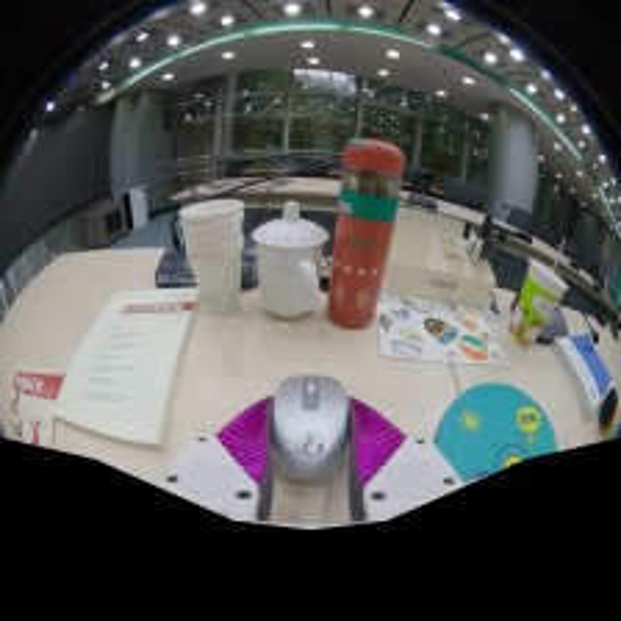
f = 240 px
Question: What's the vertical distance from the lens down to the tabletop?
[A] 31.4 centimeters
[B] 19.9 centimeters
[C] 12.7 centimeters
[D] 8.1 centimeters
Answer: [B]

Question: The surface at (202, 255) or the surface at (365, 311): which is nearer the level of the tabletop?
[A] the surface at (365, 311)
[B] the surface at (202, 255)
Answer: [A]

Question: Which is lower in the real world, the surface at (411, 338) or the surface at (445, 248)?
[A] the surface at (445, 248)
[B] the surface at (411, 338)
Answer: [B]

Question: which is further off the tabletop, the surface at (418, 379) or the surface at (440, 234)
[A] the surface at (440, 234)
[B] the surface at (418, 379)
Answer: [A]

